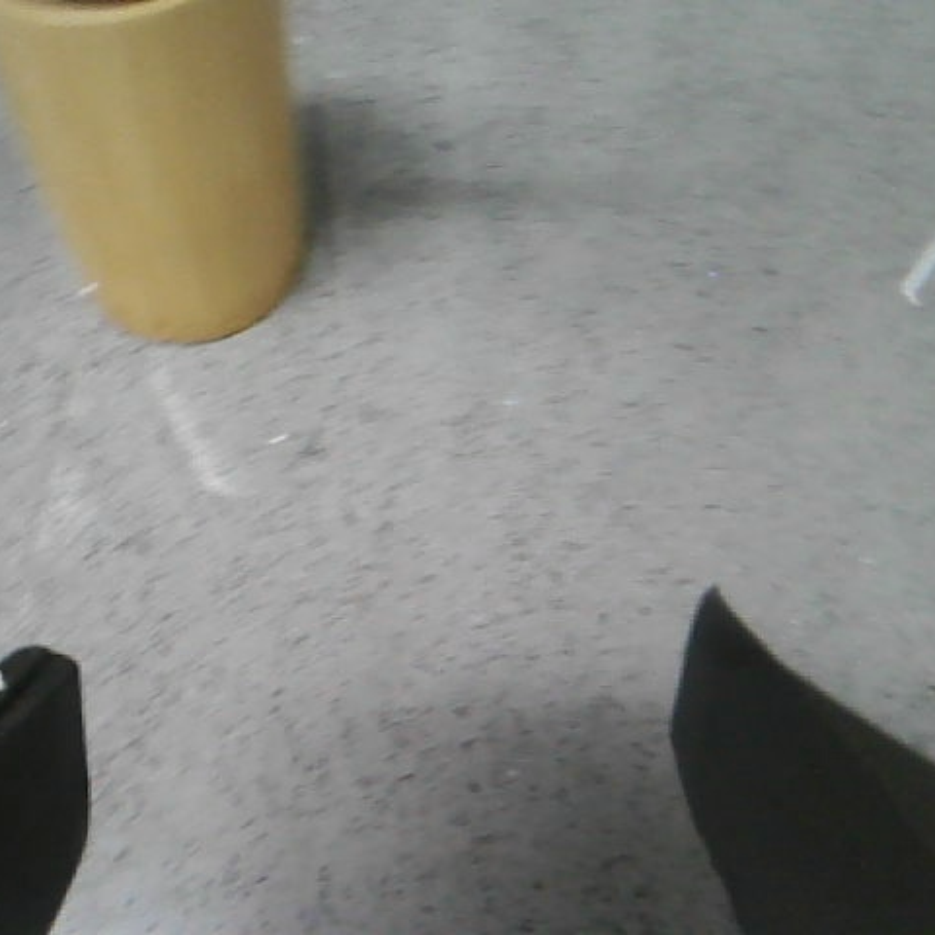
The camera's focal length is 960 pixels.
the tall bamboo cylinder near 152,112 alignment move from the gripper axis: left 54 mm, then up 64 mm
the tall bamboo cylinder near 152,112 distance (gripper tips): 174 mm
